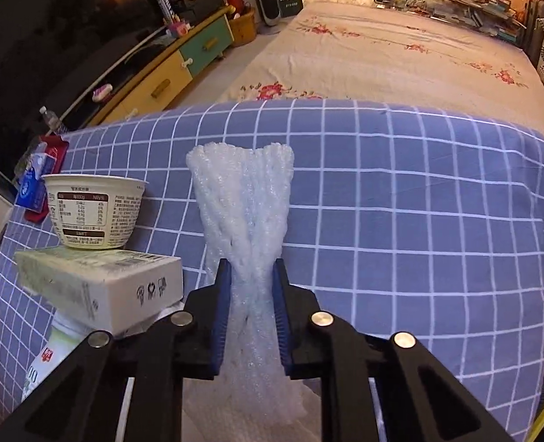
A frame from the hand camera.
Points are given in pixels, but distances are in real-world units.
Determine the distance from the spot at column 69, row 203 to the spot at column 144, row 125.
Somewhere around 13.2 centimeters.
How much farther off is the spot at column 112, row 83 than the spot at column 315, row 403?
Around 102.0 centimeters, I think.
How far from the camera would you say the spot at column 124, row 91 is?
111.1 centimeters, roughly.
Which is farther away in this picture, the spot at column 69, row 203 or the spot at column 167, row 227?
The spot at column 167, row 227, I'd say.
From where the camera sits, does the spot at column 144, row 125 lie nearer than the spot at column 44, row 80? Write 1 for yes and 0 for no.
1
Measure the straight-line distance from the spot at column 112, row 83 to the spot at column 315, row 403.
About 159.8 centimeters, straight-line.
